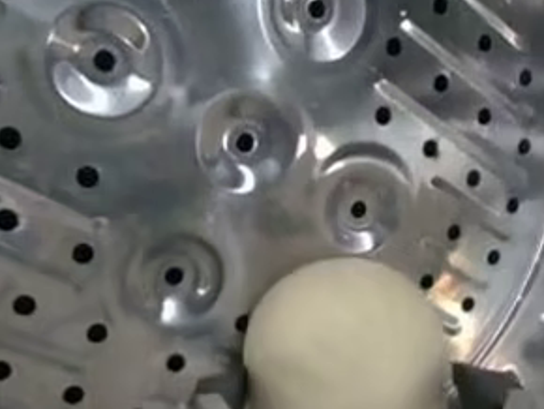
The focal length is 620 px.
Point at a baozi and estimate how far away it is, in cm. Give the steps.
Pixel: (342, 349)
Endpoints: (244, 348), (449, 352)
Span in pixels = √((449 - 244)² + (352 - 348)²) = 205 px
Actual span ≈ 7.7 cm
Distance = focal length × actual span / span in pixels = 620 × 7.7 / 205 = 23.3 cm
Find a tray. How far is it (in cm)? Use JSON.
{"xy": [98, 166], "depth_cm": 19.5}
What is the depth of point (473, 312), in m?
0.262
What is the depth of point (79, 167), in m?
0.193
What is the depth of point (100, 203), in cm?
19.8
